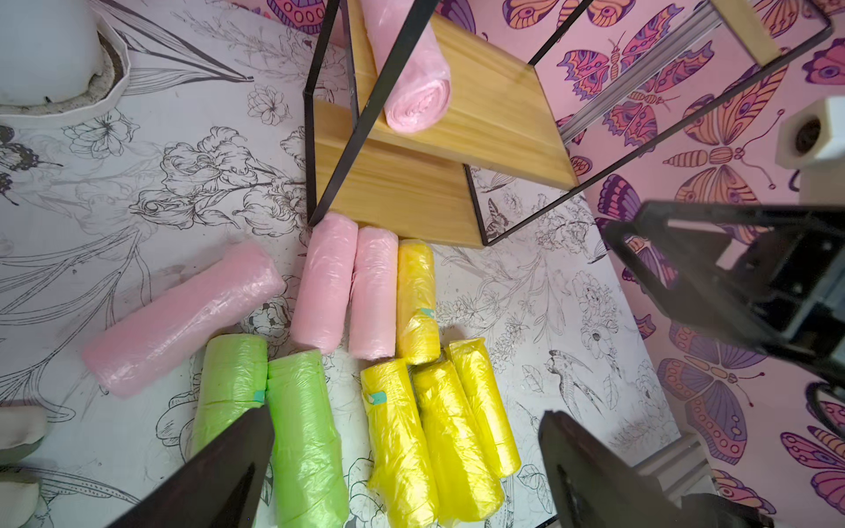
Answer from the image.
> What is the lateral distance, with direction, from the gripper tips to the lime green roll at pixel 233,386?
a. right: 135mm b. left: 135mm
b. left: 135mm
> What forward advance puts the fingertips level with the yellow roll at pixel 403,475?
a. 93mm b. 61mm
a. 93mm
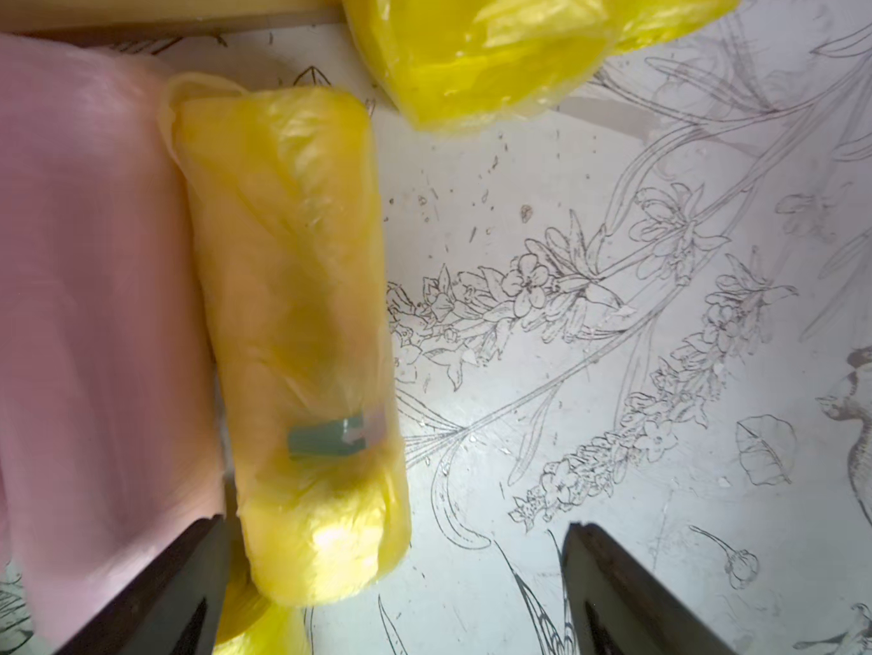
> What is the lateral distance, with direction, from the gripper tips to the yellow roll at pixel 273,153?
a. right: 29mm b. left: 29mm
b. left: 29mm
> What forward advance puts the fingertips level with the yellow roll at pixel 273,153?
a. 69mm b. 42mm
b. 42mm
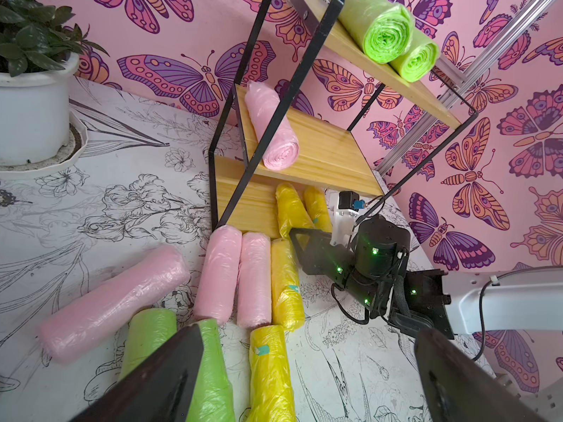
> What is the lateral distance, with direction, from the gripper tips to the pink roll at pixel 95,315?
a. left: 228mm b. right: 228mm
a. left: 228mm
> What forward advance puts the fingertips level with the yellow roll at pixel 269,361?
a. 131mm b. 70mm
a. 131mm
